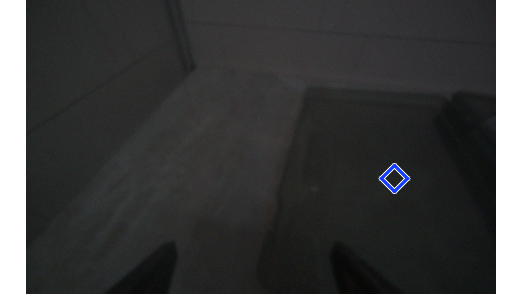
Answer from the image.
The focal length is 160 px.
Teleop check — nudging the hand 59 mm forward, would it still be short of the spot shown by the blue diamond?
yes

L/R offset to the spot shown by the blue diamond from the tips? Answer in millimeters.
right: 174 mm

